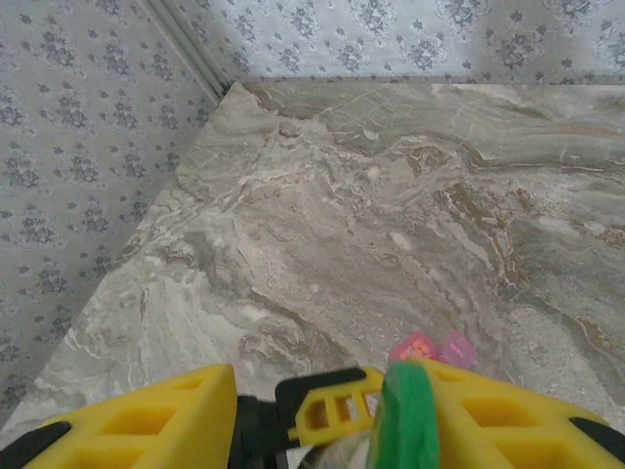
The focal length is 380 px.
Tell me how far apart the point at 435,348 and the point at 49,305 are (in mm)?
594

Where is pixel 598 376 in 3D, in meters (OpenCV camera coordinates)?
(0.234, 0.116, 0.310)

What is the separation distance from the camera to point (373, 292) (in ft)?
1.382

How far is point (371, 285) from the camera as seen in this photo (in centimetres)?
42.6

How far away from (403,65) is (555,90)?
0.667ft

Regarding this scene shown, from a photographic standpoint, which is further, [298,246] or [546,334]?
[298,246]

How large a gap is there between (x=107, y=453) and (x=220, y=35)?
738mm

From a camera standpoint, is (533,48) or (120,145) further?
(120,145)

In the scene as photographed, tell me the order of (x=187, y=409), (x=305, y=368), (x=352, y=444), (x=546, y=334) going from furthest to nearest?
(x=305, y=368), (x=546, y=334), (x=352, y=444), (x=187, y=409)

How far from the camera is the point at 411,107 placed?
535mm

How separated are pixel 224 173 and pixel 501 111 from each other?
41.1 cm

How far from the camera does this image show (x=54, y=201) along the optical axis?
22.92 inches

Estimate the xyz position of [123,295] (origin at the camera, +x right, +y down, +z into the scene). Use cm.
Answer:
(-28.5, 9.1, 56.8)

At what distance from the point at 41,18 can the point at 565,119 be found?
27.29 inches

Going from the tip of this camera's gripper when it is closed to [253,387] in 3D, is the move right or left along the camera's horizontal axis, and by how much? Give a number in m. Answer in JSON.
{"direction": "left", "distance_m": 0.068}

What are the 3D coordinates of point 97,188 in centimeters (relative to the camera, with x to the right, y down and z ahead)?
(-36.3, -7.8, 63.4)

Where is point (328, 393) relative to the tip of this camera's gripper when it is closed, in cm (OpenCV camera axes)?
(0.5, 2.8, 5.9)

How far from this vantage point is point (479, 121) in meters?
0.480

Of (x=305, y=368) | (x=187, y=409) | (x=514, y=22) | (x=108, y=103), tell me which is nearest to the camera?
(x=187, y=409)

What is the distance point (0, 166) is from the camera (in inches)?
20.37

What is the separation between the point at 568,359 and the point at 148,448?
1.208 ft

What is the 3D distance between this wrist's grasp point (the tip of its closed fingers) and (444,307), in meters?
0.321

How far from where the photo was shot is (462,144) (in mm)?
473

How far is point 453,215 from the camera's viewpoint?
430mm

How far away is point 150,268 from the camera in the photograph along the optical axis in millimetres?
574

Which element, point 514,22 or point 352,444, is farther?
point 514,22

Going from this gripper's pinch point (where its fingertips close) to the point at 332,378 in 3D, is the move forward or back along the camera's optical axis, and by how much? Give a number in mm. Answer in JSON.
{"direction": "forward", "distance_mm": 64}
